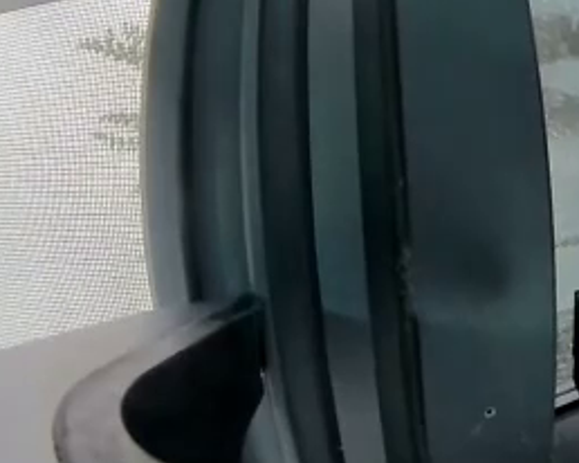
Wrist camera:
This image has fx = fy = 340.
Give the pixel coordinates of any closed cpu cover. I can't see the closed cpu cover here.
Find any bar. Give the pixel, then the depth in mm. (371, 122), 82 mm
